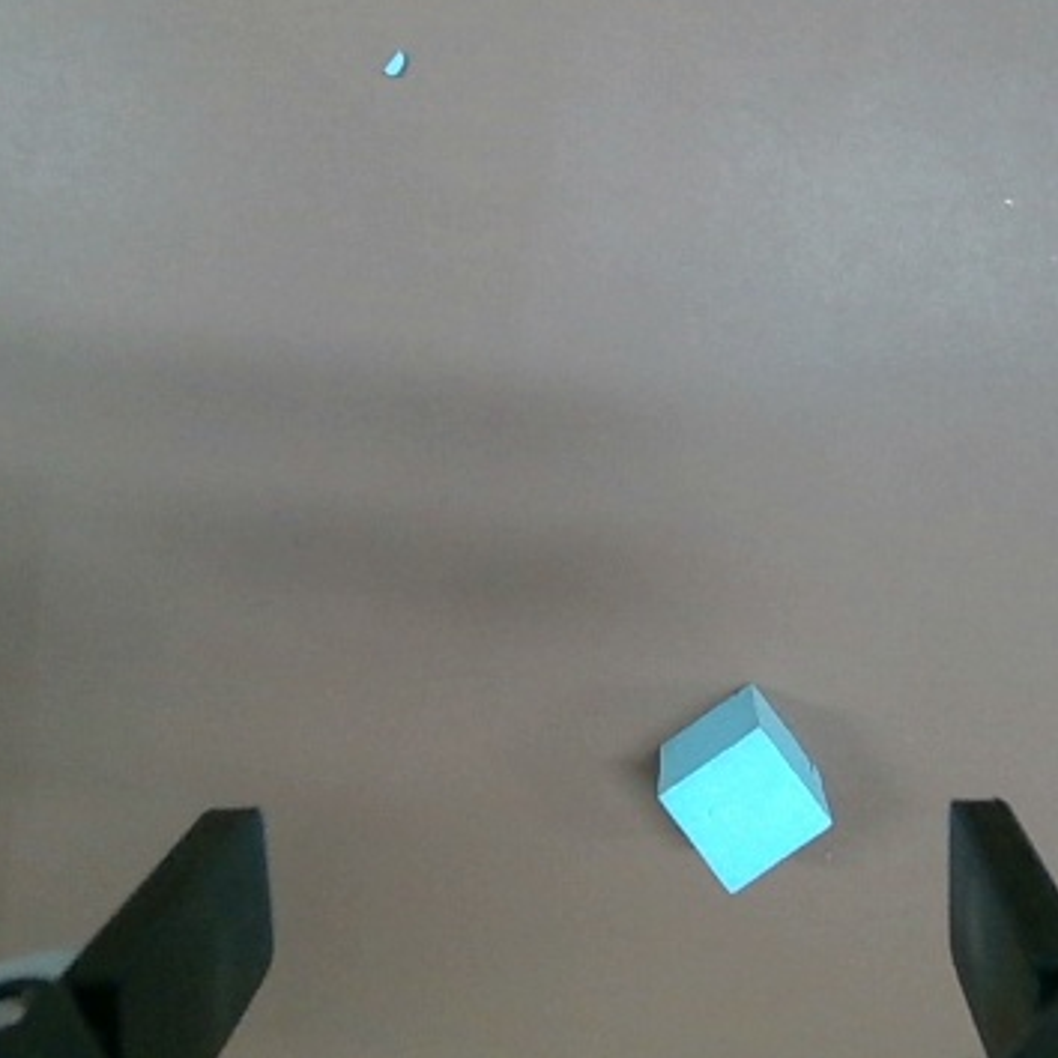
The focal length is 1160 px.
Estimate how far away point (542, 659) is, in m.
0.58
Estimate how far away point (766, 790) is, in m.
0.53
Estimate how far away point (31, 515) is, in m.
0.58
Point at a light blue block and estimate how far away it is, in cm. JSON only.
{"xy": [745, 796], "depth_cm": 52.8}
